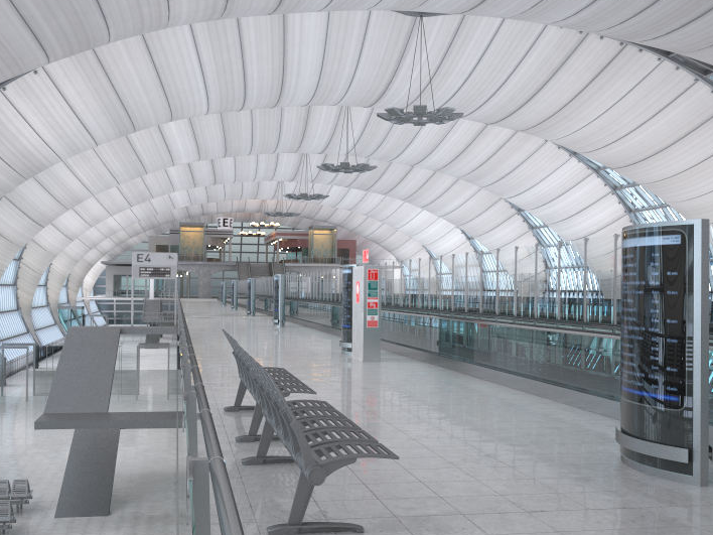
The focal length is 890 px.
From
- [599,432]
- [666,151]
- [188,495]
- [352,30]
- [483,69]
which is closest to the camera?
[188,495]

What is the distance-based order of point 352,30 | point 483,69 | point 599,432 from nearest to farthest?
point 599,432, point 352,30, point 483,69

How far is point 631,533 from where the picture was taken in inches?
198

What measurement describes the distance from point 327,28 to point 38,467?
23.5 meters

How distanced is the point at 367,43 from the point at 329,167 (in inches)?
588

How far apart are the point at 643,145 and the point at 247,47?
22821 mm

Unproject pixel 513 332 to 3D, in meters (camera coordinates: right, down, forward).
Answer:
(2.24, 0.94, 12.80)

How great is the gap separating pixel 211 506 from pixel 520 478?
7.54 feet

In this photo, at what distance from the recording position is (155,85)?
1708 inches

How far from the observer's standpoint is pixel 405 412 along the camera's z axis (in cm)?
990

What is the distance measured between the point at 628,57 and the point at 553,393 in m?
37.4

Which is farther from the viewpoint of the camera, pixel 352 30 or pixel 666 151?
pixel 666 151

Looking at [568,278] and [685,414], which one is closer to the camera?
[685,414]

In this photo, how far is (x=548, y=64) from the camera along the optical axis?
45478mm

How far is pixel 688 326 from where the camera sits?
637cm

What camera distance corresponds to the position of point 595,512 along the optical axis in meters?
5.51

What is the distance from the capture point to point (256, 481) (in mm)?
6272

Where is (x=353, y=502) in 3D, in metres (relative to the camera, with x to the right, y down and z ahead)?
(-0.02, 1.50, 5.68)

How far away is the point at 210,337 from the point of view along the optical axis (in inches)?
978

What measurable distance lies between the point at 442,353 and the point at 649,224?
965cm

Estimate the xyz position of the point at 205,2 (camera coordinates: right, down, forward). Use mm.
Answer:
(-5000, -8794, 29682)

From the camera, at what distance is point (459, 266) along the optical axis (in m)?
20.2

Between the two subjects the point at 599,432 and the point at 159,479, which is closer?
the point at 599,432
